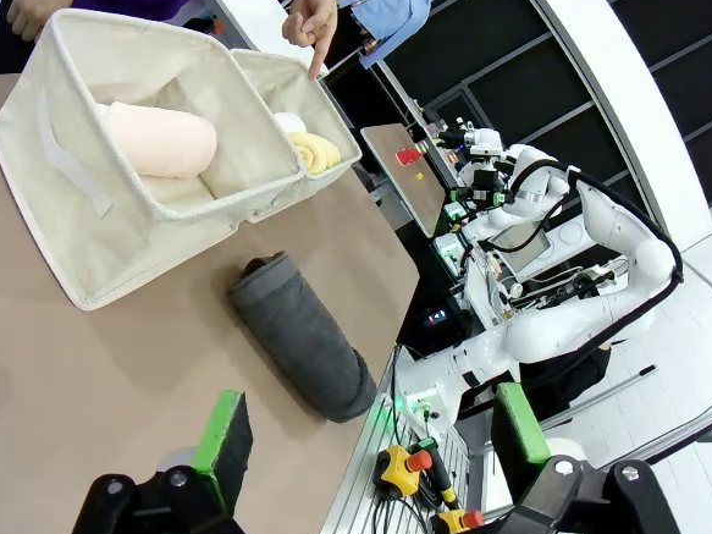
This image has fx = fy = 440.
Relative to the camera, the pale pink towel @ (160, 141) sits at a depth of 0.42 m.
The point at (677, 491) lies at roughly 1.83 m from the camera.
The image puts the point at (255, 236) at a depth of 0.61 m.
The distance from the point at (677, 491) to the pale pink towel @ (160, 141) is 2.87 m.
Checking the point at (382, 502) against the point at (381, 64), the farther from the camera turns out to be the point at (381, 64).
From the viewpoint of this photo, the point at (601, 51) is 3.56 m away.
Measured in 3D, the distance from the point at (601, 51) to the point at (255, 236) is 4.43 m.
